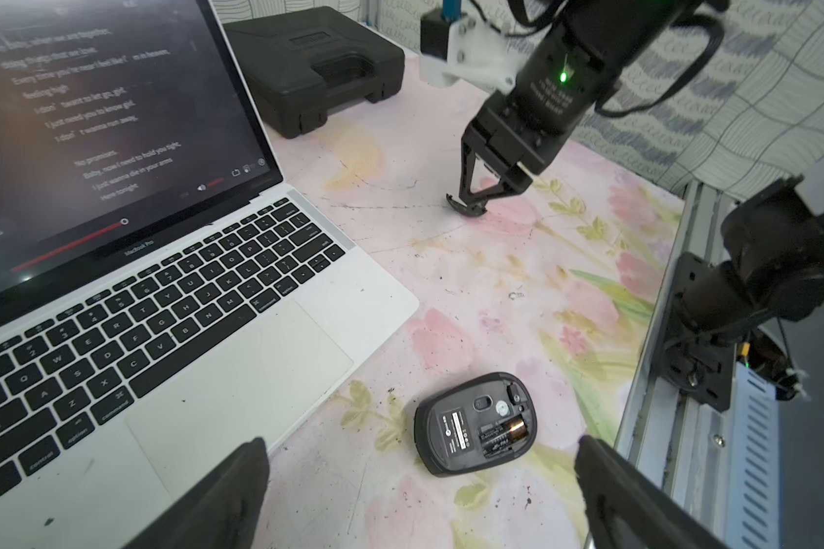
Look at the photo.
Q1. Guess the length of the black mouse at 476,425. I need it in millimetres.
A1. 96 mm

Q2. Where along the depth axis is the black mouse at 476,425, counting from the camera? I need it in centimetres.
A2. 24.7 cm

